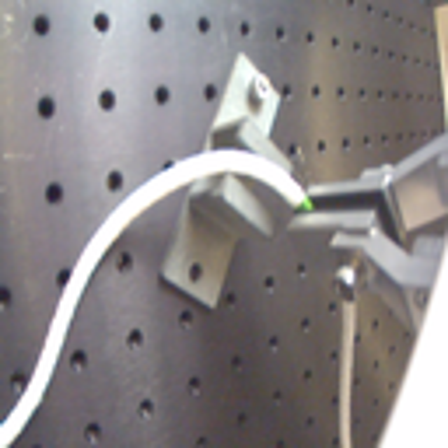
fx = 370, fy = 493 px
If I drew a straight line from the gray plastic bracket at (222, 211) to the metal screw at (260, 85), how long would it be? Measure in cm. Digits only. 5.8
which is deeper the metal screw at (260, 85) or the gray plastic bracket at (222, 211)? metal screw
